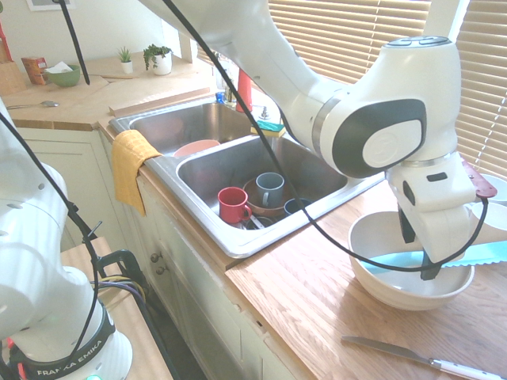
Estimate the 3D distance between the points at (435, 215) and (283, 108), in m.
0.227
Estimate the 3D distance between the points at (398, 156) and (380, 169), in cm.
2.3
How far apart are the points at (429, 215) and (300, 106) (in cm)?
20.3
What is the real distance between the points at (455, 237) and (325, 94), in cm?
22.6
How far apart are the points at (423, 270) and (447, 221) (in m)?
0.139
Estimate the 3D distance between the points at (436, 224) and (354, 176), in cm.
11.4
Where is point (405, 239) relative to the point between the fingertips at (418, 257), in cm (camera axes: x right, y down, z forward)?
-0.7, -2.5, 3.1
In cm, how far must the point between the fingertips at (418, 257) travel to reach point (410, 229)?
4.9
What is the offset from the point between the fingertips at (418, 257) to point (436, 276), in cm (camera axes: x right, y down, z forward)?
0.4, 1.9, -4.5
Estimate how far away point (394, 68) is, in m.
0.319
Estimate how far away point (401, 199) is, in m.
0.479
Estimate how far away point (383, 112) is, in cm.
30.9
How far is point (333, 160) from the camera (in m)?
0.337
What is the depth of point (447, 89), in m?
0.325
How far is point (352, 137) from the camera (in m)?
0.315
